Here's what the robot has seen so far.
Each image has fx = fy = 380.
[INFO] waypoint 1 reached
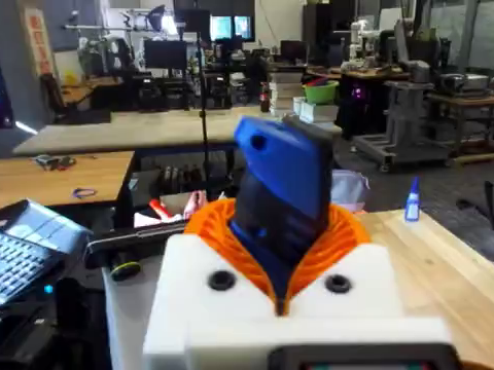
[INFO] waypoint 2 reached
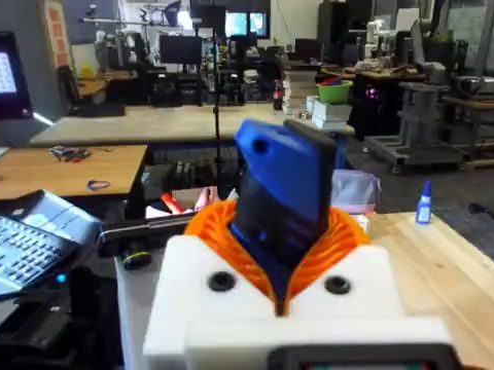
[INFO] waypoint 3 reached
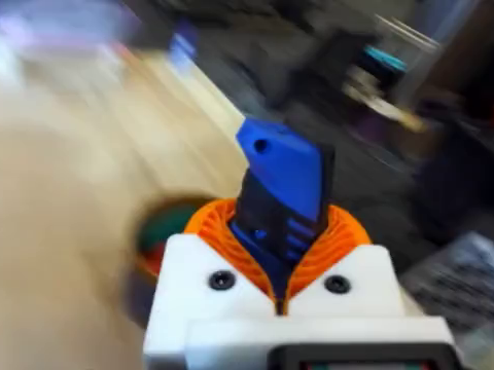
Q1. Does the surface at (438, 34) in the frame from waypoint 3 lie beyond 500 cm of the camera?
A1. no

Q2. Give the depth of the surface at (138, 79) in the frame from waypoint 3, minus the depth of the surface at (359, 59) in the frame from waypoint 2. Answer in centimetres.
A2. -423

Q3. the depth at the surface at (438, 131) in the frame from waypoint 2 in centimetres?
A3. 425

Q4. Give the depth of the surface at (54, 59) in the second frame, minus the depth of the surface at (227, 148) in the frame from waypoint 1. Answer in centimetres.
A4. 69

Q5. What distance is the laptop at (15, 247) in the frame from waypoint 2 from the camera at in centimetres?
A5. 79

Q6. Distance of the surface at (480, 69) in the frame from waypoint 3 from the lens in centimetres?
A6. 295

